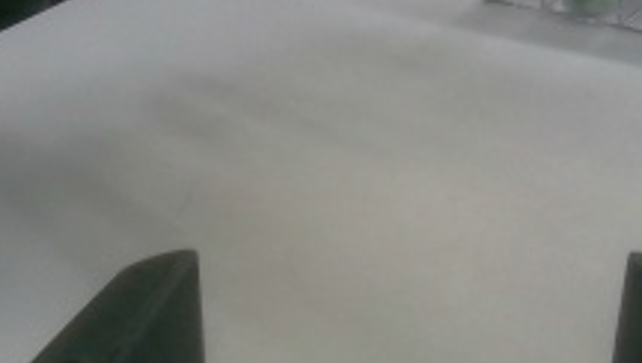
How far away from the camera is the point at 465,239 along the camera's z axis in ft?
0.70

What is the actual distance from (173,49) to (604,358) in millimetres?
316

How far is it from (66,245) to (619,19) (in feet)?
0.85

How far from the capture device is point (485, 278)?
199 mm

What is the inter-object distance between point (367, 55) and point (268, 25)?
87 mm

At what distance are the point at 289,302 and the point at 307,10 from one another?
0.768 ft

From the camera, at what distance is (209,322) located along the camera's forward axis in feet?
0.71

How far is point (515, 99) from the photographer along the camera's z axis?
272 millimetres

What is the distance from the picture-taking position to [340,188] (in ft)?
0.83

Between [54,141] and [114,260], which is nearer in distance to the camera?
[114,260]

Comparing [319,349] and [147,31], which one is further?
[147,31]

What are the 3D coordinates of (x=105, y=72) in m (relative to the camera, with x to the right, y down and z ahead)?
(-0.129, -0.064, 0.404)

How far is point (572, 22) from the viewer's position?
12.20 inches

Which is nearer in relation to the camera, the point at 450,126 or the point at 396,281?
the point at 396,281

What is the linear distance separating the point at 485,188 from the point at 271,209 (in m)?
0.08

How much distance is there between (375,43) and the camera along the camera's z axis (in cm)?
34.5

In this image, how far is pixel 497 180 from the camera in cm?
23.4

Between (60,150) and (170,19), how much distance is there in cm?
14.2

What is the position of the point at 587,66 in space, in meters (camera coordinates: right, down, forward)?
(0.114, -0.049, 0.277)

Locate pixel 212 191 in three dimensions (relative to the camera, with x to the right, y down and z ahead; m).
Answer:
(-0.045, 0.005, 0.276)

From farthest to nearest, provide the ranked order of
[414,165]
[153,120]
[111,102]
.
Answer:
1. [111,102]
2. [153,120]
3. [414,165]

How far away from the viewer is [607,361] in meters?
0.17

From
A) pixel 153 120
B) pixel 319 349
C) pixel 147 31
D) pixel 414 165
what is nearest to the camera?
pixel 319 349
